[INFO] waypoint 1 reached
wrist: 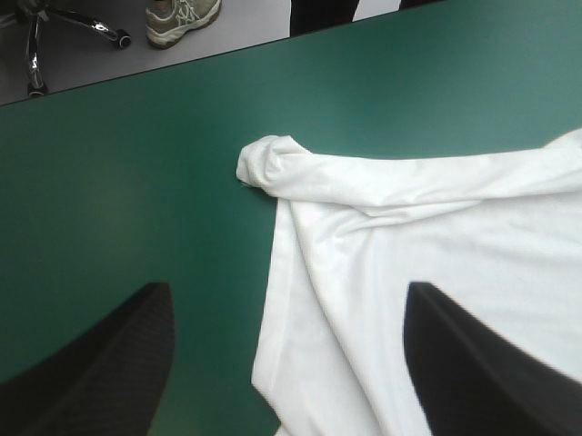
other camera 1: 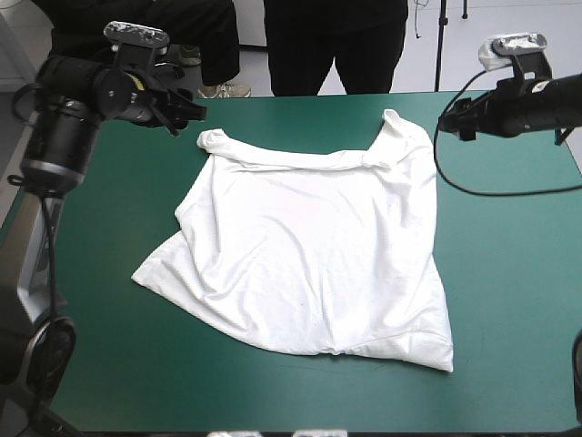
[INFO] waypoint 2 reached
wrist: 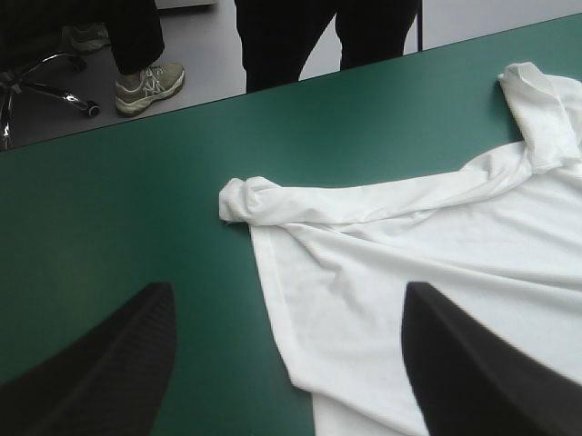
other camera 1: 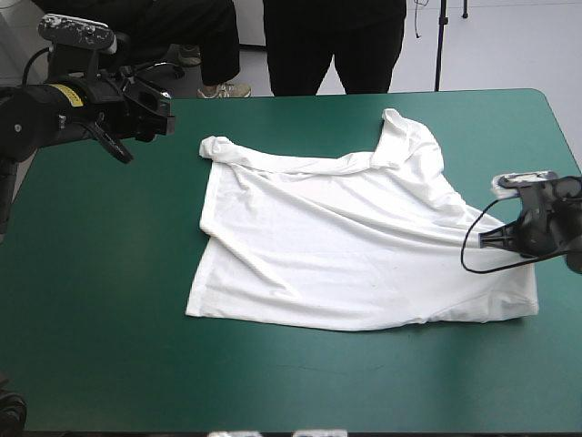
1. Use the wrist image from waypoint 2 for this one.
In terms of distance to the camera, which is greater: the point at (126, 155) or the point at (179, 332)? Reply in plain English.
That's the point at (126, 155).
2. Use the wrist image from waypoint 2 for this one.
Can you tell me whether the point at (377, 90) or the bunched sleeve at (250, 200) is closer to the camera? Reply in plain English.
The bunched sleeve at (250, 200).
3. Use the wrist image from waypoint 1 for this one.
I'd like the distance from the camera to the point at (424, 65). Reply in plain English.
Roughly 0.474m.
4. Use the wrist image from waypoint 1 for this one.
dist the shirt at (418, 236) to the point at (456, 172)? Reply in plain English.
The distance is about 0.073m.
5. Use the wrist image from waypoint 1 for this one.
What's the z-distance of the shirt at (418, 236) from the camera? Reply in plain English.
I'd estimate 0.405m.
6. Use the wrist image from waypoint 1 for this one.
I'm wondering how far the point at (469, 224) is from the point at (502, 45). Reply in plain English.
Looks like 0.204m.
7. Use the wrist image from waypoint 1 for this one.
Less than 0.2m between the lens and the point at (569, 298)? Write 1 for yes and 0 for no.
0
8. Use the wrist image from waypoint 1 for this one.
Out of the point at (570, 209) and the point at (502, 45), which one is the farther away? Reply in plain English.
The point at (502, 45) is the farther one.
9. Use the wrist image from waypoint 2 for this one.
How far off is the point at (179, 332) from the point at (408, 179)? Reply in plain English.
Somewhere around 0.319m.
